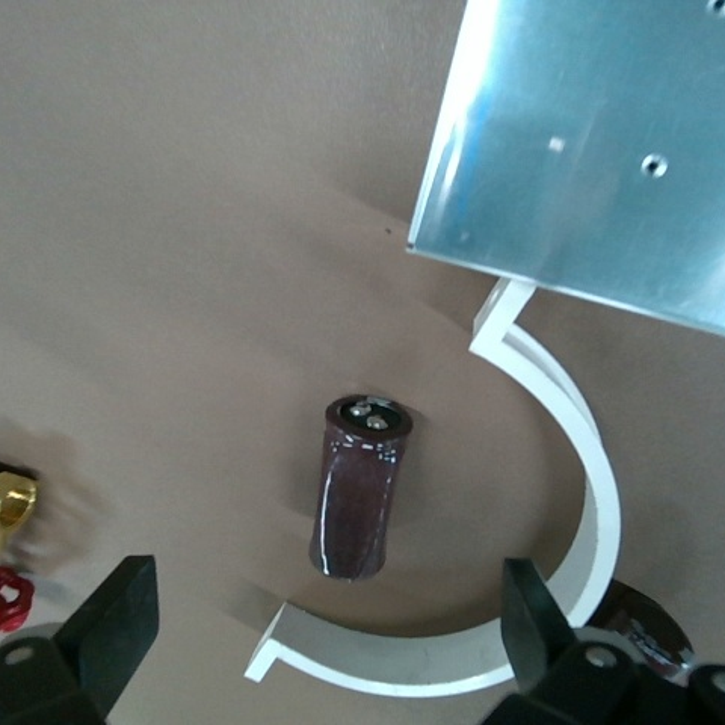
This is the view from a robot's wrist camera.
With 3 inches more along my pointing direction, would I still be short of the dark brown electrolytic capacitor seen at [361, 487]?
no

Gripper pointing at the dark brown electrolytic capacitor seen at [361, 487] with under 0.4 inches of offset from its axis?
no

